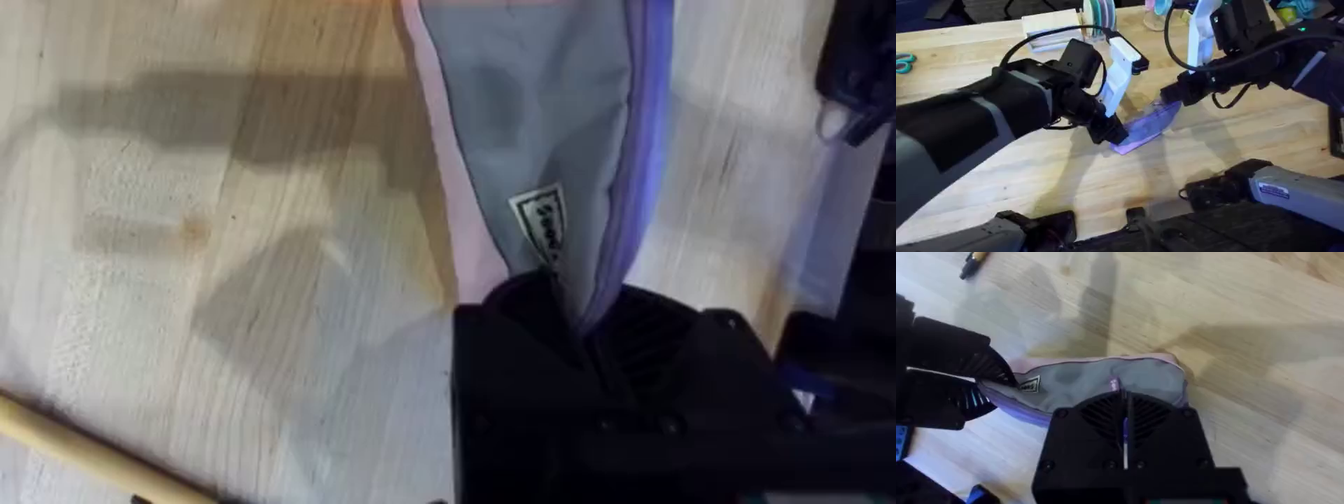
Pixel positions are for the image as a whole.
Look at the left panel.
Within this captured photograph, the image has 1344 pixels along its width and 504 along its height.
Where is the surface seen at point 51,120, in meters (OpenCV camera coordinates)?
(-0.144, -0.050, 0.187)

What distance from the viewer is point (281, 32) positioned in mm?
206

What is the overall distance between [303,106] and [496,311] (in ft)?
0.397

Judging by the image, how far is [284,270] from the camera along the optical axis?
0.712 ft

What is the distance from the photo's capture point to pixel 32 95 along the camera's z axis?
184mm

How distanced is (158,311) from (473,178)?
0.136 m

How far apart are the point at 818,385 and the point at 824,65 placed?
0.185 m

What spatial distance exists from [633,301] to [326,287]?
127 millimetres

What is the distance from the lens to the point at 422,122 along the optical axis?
0.227 metres

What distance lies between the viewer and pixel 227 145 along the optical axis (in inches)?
8.07

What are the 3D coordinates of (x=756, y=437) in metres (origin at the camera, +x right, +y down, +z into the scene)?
(0.067, 0.039, 0.110)

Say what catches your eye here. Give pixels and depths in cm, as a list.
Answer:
- little sewn label (540, 230): 19.7 cm

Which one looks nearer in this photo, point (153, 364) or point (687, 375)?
point (687, 375)

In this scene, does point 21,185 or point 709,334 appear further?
point 21,185

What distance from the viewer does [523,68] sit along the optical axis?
18.2cm

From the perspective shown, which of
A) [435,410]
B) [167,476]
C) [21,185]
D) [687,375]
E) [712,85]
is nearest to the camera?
[687,375]

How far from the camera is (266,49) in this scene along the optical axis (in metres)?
0.206

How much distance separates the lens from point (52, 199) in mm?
190
